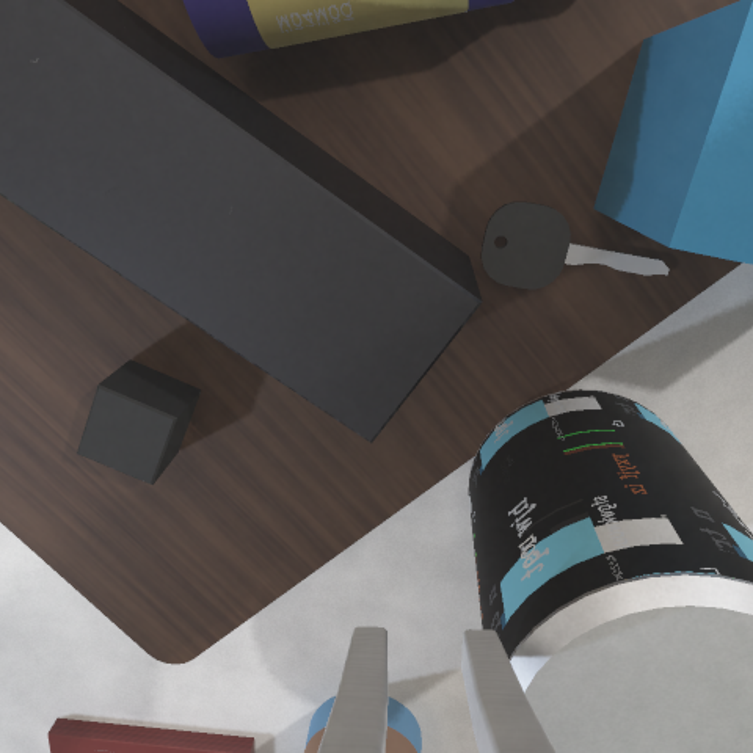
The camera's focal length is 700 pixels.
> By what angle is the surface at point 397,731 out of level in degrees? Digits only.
89
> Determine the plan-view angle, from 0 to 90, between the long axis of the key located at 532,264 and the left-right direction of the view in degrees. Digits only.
10
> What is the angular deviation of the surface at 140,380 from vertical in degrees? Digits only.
0
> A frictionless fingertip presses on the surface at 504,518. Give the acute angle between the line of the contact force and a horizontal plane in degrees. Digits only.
0
